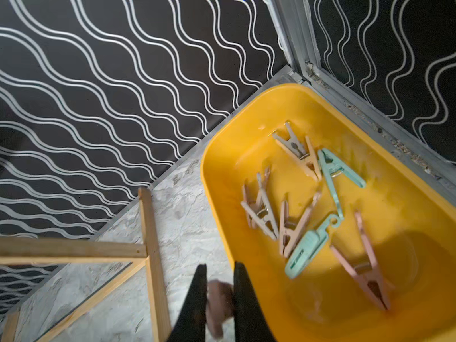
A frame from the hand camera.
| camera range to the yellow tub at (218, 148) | 0.27 m |
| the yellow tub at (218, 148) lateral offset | left: 0.01 m |
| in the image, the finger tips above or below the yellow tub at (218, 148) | below |
